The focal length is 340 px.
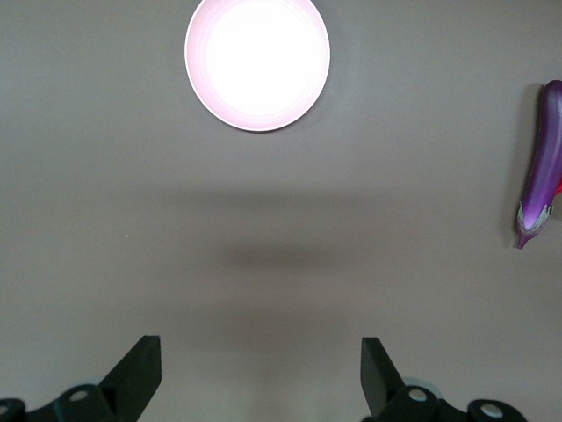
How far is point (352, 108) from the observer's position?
19.67 inches

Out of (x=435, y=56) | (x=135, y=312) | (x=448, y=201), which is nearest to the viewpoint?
(x=435, y=56)

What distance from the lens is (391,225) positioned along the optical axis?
54.3cm

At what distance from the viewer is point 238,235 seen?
54.9 cm

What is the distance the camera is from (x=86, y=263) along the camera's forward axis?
56.3 cm

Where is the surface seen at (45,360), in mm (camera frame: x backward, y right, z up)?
(-611, -432, -265)

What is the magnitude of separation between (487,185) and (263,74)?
381mm

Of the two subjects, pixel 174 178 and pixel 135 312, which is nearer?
pixel 174 178

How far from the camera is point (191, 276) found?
56.8 centimetres

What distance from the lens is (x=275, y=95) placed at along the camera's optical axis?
0.488 metres

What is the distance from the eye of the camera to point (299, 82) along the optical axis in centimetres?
48.2

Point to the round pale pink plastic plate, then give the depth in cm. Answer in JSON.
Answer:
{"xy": [257, 62], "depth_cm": 48.0}

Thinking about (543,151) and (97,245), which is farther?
(97,245)

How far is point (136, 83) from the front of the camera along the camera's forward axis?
494mm

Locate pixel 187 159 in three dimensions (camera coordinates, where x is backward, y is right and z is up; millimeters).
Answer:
(-520, -147, 84)

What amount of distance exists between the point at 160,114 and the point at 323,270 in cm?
35.1

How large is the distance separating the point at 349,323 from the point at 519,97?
1.434 feet

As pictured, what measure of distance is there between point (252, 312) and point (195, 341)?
118 millimetres
